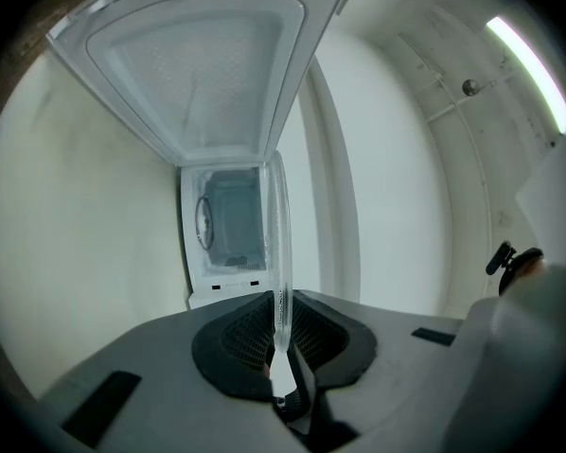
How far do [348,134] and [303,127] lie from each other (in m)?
0.302

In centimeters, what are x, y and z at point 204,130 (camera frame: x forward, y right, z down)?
(20.9, -14.2, -17.5)

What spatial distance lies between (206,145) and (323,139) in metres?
0.847

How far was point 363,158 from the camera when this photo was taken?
2.382ft

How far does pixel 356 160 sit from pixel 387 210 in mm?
359

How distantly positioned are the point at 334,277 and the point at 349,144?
0.794 meters

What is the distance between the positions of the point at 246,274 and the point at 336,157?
81.5 cm

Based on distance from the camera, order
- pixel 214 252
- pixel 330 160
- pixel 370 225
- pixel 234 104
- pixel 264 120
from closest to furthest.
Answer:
pixel 234 104
pixel 264 120
pixel 214 252
pixel 370 225
pixel 330 160

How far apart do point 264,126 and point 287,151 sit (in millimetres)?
638

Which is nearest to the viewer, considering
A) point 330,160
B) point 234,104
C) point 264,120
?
point 234,104

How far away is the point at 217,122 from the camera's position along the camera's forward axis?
0.642ft

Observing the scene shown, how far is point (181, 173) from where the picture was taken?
1.029 ft

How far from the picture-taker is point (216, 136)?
23.5 cm

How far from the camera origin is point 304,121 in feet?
2.713

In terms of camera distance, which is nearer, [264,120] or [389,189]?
[264,120]

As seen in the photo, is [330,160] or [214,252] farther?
[330,160]

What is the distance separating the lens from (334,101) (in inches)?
27.81

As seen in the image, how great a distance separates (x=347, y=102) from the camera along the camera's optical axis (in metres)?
0.738

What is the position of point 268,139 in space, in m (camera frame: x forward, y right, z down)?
(0.250, -0.028, -0.170)

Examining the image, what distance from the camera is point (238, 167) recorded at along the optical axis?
0.358m

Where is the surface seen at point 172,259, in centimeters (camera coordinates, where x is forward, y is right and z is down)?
(29.4, -26.9, 8.4)

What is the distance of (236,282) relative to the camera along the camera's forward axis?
355 millimetres

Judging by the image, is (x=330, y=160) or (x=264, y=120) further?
(x=330, y=160)
